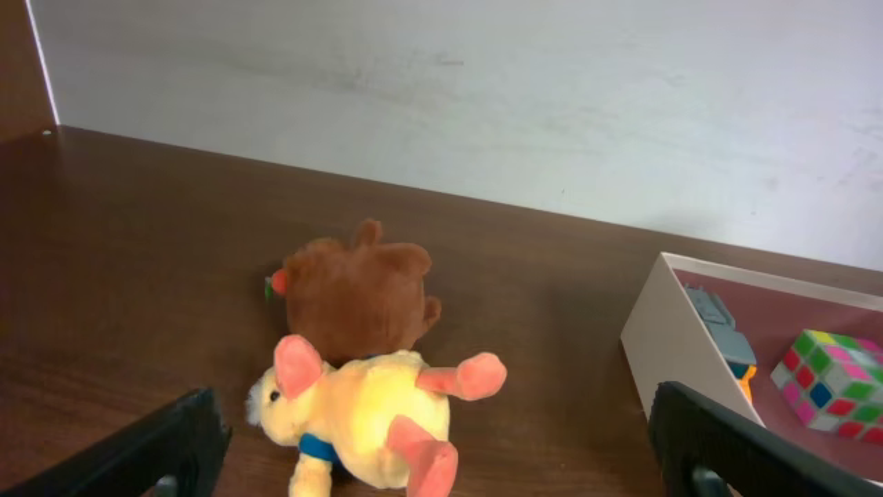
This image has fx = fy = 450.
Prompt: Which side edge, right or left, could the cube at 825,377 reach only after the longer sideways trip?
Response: left

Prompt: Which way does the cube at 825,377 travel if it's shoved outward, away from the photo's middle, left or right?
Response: right

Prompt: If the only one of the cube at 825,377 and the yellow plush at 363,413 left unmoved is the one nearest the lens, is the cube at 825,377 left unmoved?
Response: no

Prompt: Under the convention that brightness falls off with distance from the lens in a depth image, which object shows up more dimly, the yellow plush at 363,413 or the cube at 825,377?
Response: the cube

